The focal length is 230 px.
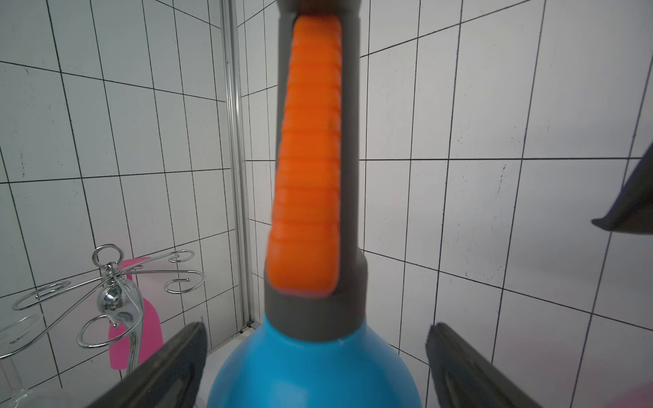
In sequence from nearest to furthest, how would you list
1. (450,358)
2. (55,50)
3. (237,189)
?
1. (450,358)
2. (55,50)
3. (237,189)

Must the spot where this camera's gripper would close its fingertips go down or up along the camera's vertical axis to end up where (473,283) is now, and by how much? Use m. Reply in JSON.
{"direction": "down", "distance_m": 0.055}

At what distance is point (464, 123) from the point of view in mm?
304

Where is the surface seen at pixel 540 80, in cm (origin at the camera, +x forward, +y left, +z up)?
(25.2, -24.8, 12.8)

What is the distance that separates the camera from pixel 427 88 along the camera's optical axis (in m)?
0.327

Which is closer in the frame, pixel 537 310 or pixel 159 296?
pixel 537 310

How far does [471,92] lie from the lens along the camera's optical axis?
0.966ft

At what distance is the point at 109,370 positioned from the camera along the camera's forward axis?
48.7 centimetres

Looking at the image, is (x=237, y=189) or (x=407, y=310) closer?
(x=407, y=310)

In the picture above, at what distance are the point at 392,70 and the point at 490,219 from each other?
0.806 feet

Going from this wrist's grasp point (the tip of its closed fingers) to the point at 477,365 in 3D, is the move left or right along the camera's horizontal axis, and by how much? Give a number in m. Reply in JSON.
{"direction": "right", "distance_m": 0.048}

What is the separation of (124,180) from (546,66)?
70.0cm

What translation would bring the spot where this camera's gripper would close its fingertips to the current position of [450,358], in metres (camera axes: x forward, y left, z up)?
(-0.016, -0.046, 0.001)

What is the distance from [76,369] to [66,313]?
11.4cm

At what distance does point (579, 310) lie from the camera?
0.262m

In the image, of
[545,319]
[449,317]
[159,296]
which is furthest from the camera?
[159,296]

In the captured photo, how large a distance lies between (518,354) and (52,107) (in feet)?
2.646

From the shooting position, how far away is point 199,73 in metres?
0.571

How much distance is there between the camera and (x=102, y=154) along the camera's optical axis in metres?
0.448

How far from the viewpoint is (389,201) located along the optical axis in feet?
1.286

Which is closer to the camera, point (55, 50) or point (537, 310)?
point (537, 310)

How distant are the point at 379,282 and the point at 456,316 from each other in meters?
0.128

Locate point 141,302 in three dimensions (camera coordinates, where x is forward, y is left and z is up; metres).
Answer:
(0.367, 0.281, -0.147)

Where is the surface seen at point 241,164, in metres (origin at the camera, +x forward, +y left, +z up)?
(0.659, 0.218, 0.108)

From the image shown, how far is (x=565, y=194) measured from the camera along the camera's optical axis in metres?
0.254

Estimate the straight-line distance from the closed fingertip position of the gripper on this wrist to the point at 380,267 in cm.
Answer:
35.2

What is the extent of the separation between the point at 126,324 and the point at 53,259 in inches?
8.12
